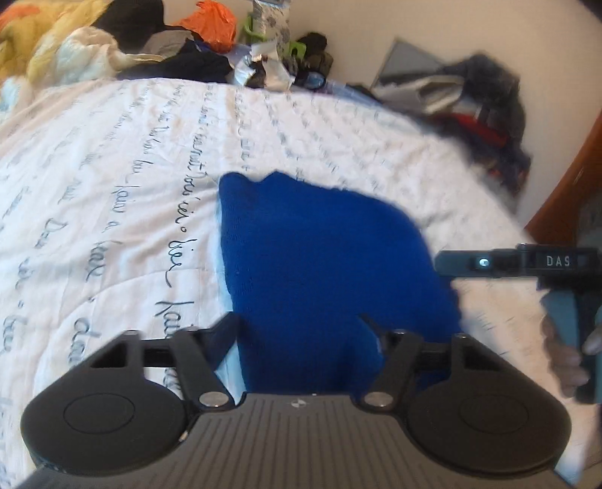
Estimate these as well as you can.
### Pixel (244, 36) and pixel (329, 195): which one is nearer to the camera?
That would be pixel (329, 195).

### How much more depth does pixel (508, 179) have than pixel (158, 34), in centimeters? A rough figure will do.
It's 74 cm deeper.

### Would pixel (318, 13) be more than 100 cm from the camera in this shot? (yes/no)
Yes

